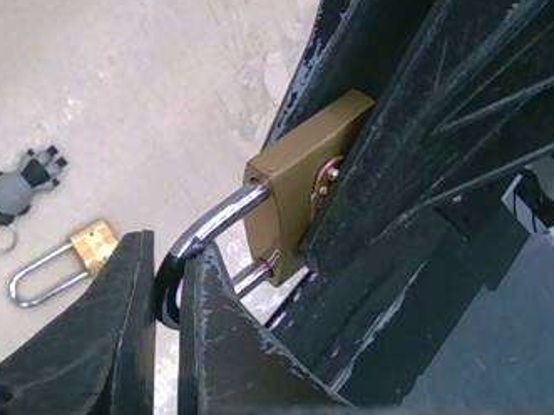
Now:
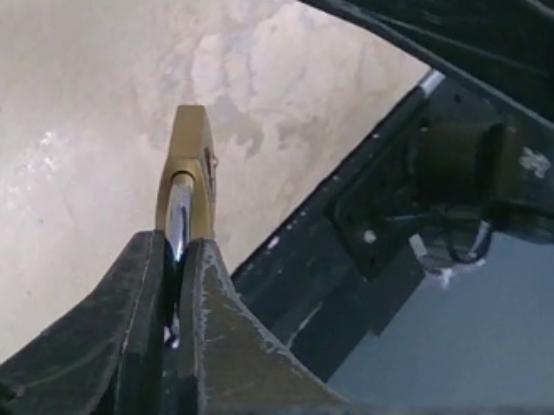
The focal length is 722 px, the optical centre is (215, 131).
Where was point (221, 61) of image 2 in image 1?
[287, 70]
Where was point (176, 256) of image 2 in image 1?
on the gripper
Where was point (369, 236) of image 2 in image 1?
[457, 197]
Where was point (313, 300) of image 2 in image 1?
[417, 257]
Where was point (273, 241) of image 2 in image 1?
hidden
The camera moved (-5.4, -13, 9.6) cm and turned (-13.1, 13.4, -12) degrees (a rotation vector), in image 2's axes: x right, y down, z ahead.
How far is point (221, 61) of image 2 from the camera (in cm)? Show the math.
Same point in image 1: (287, 70)
Lens distortion: small
Corrected for the turn = (287, 70) rotated by (13.1, -13.4, 12) degrees = (147, -103)
Disparity in y = -103 − 61 = -164 px
Pixels from centre = -103 − 131 = -234 px
Depth = (focal length × move down − pixels from centre × move ahead) ÷ disparity = (722 × (-13) − (-234) × 9.6) ÷ (-164) = (-9386 − (-2246.4)) ÷ (-164) = -7139.6 ÷ (-164) = 43.5 cm
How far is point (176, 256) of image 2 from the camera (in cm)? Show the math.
Same point in image 1: it moves with the camera, so can't triangulate
Depth ≈ 13.2 cm
